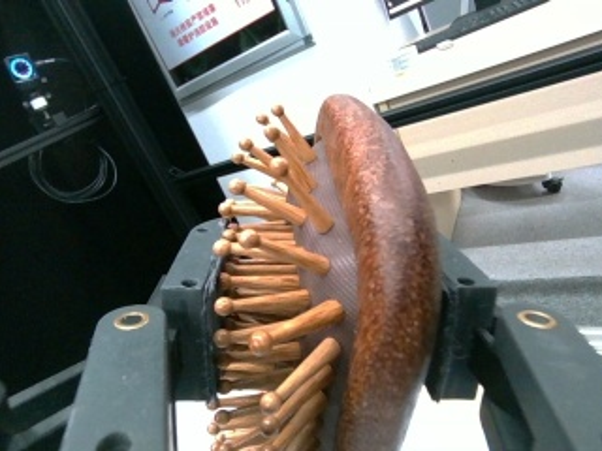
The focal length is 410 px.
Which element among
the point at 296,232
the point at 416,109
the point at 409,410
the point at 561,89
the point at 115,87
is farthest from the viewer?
the point at 115,87

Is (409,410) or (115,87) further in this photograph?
(115,87)

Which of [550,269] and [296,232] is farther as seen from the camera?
[550,269]

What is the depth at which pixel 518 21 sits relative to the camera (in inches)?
44.40

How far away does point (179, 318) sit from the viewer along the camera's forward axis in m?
0.079

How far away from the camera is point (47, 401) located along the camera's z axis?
6.5 cm

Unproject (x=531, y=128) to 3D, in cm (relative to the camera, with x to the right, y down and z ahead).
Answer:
(63.7, -26.9, 116.8)

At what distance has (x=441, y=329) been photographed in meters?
0.084

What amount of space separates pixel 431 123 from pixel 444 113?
1.191ft

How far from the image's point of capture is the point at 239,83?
140.3 centimetres

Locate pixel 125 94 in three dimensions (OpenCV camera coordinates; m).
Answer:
(-0.579, -0.430, 1.306)

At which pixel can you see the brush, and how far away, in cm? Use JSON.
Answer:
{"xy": [348, 282], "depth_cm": 8.0}

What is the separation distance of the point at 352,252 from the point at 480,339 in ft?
0.097

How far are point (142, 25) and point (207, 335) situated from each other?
1.472 m

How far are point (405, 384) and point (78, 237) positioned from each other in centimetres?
144.8

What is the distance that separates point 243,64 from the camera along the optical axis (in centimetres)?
135.0

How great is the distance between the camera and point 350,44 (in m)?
1.189

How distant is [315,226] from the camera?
0.091 meters
